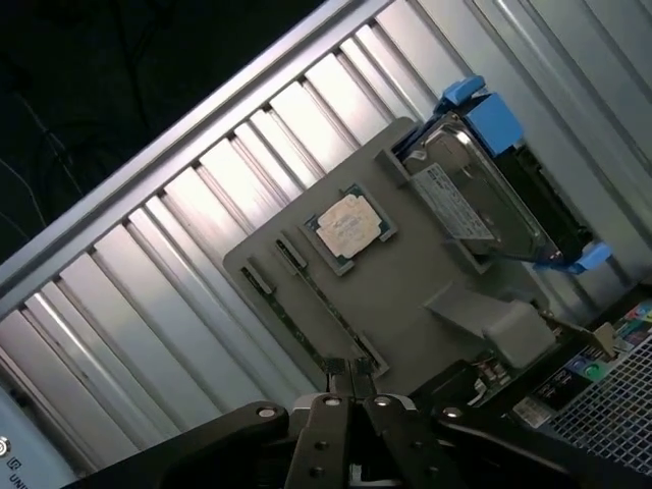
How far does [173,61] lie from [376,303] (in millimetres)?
1062

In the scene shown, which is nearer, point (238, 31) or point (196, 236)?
point (196, 236)

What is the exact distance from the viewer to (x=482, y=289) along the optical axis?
35.3 cm

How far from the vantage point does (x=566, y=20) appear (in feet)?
1.16

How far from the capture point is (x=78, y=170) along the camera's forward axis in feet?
3.78

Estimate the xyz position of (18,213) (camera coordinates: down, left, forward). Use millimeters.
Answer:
(-107, 908, 1177)

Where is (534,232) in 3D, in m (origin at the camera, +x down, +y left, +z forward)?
(-0.009, -0.110, 0.210)

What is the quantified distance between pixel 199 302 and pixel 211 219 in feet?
0.24

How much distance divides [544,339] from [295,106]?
0.26 meters

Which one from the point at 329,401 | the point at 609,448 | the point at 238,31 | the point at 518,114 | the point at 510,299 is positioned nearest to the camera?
the point at 329,401

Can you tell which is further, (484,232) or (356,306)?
(356,306)

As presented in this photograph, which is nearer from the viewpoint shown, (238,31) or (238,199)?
(238,199)

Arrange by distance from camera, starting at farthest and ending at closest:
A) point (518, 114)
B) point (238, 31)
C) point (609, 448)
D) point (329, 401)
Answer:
point (238, 31) > point (518, 114) > point (609, 448) > point (329, 401)

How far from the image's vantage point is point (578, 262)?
0.655 feet

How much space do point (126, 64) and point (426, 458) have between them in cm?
128.9

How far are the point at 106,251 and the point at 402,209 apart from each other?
0.26 metres

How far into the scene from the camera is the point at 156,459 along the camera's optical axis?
80 mm

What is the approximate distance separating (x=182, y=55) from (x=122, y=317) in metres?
0.99

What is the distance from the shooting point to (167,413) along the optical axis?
1.165ft

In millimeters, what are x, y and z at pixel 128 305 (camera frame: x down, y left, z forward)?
(49, 173, 353)

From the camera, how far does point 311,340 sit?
13.74 inches

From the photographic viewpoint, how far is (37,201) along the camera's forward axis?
1171 millimetres

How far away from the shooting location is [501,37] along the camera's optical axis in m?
0.35
